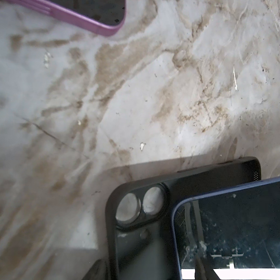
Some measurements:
- Work out how far the phone case seen at x=140, y=249 is from the camera's viewpoint. No need to be exact.
- 0.11m
